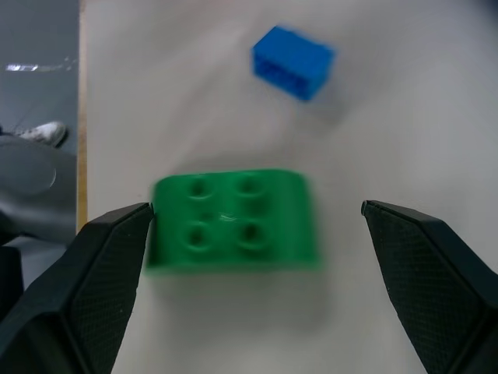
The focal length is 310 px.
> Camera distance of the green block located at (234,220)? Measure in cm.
9.7
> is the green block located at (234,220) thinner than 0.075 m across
Yep.
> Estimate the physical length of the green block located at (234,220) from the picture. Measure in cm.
5.4
